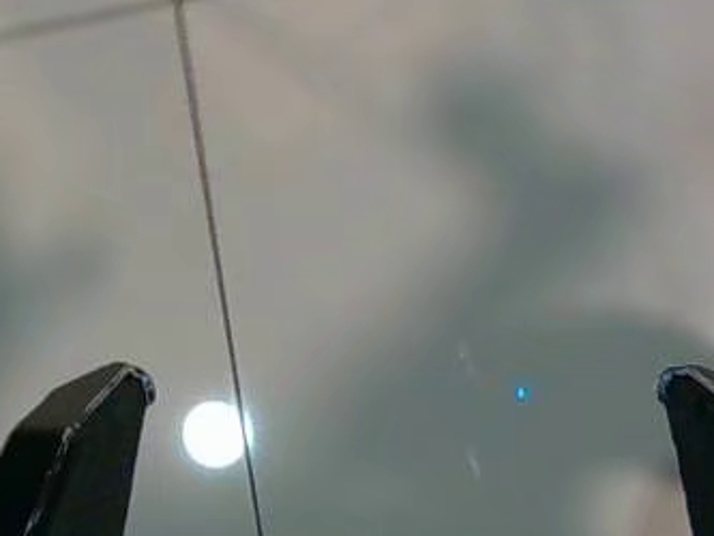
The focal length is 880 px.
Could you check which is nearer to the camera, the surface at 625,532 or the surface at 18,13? the surface at 625,532
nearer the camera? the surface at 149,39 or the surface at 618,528 the surface at 618,528
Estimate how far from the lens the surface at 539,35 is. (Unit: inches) about 27.2 inches
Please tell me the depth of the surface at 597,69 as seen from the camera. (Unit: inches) about 26.8 inches
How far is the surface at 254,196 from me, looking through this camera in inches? about 28.9 inches
